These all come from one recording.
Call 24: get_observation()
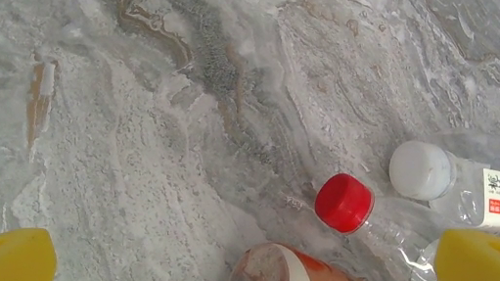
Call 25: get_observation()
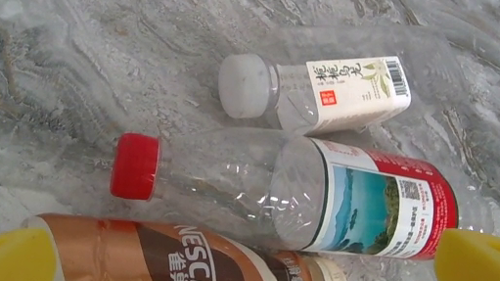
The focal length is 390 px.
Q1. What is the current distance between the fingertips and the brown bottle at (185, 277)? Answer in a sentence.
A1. The distance from the fingertips to the brown bottle at (185, 277) is 2.8 inches.

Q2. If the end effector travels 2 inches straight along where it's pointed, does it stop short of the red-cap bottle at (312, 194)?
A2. yes

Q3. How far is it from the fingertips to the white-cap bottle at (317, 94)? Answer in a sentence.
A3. The gap between the jaw tips and the white-cap bottle at (317, 94) is about 6.1 inches.

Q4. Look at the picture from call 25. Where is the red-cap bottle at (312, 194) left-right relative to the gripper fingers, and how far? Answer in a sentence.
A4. The lateral move that lines the hand up with the red-cap bottle at (312, 194) is 1.3 inches to the right.

